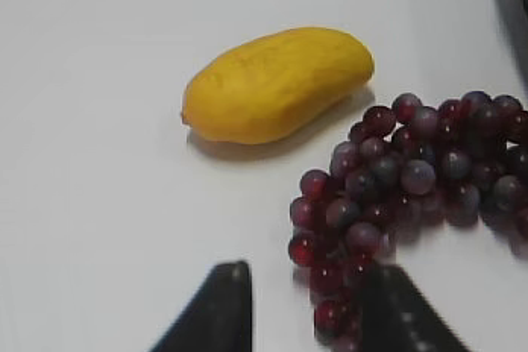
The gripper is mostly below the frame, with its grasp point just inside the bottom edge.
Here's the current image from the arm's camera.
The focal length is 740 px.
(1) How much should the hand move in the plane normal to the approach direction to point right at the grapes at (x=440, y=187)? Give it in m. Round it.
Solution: right 0.08, down 0.10
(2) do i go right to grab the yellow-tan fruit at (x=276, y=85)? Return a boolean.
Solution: false
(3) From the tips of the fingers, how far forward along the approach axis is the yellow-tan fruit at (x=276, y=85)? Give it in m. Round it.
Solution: 0.30
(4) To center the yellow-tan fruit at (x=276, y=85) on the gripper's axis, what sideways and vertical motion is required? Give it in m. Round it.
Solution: left 0.01, down 0.06
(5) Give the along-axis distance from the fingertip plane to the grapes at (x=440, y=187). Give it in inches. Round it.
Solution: 10
